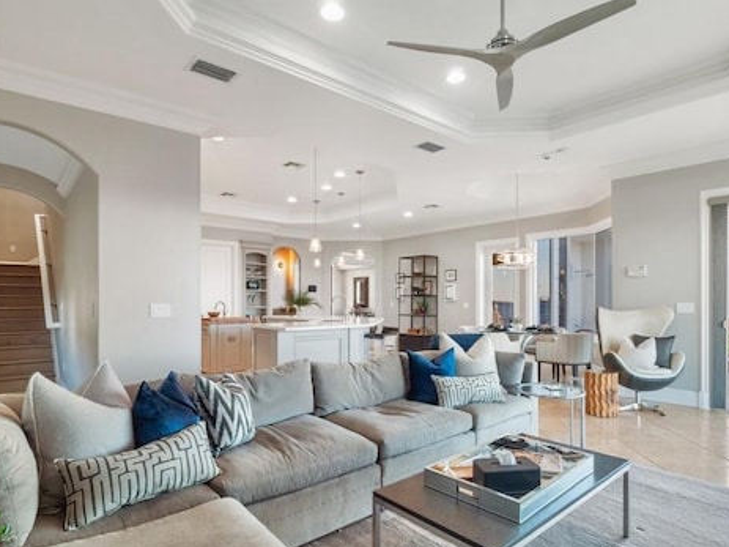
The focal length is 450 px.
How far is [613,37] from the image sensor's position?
316 centimetres

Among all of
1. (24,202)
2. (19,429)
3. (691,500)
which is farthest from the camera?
(24,202)

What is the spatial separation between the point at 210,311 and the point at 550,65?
288 inches

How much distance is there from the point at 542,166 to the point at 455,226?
382 centimetres

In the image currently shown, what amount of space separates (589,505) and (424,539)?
1.09 meters

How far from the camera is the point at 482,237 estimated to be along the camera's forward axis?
8.90 metres

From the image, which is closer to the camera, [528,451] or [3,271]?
[528,451]

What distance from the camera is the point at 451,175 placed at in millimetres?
5895

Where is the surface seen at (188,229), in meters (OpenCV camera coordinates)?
(-1.57, -0.38, 4.17)

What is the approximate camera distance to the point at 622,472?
2.17 m

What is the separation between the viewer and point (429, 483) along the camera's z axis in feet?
6.59

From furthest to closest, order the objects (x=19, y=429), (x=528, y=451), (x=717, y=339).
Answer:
1. (x=717, y=339)
2. (x=528, y=451)
3. (x=19, y=429)

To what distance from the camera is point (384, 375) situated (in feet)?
11.2

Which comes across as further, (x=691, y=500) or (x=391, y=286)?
(x=391, y=286)

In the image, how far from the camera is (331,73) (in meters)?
3.48

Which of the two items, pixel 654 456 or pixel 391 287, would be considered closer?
pixel 654 456

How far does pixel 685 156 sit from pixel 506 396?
143 inches

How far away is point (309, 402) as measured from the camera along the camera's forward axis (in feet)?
9.70

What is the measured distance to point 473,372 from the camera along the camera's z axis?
3.52 m

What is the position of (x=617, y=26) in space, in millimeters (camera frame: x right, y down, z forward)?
(1688, -1630, 3040)

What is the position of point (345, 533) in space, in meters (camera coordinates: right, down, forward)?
(-0.10, 1.41, 2.37)

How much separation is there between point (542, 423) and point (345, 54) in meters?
3.79

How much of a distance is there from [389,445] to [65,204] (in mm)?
5862
